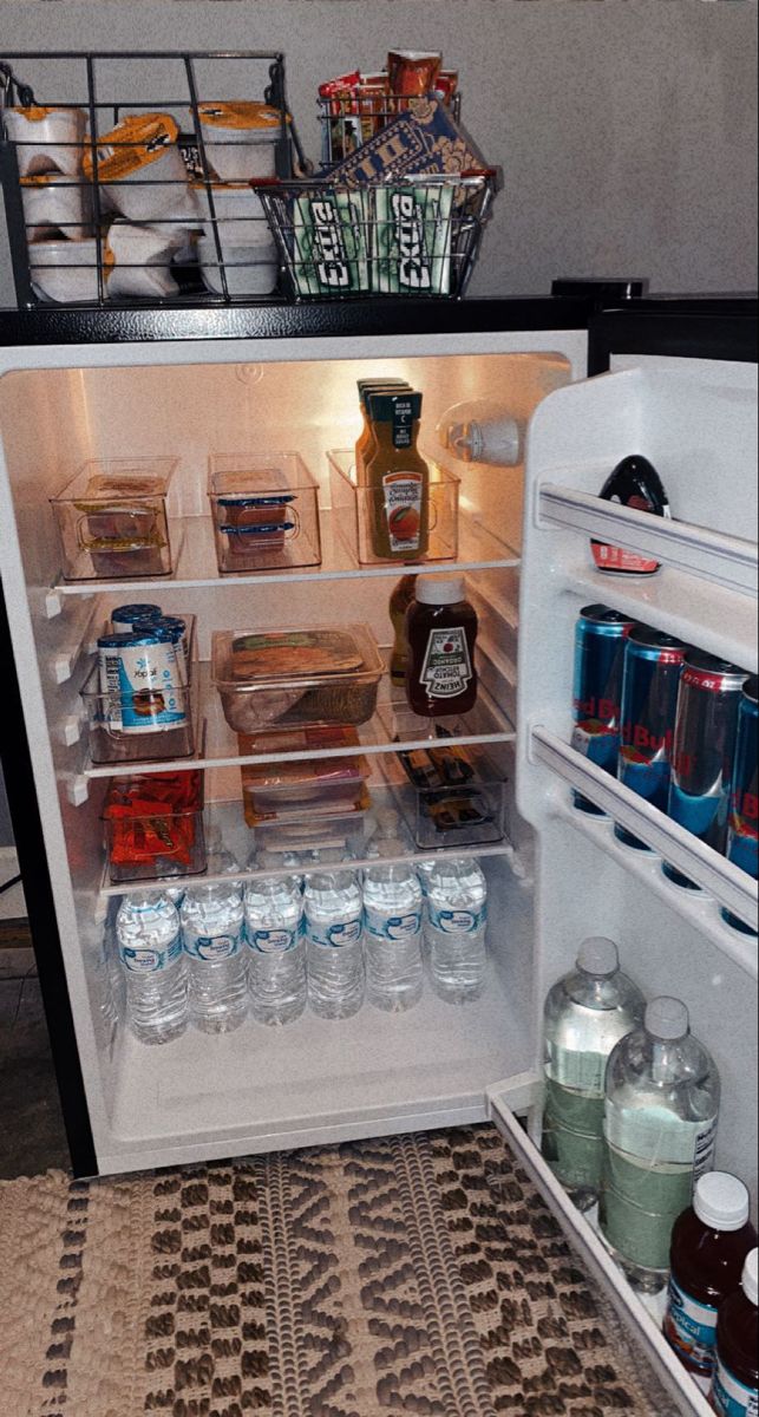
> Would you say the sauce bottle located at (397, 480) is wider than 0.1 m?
no
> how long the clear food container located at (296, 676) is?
close to 0.17 m
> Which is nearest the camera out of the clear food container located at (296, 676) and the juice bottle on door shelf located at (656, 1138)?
It looks like the juice bottle on door shelf is nearer.
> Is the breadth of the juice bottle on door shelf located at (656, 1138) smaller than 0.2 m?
yes
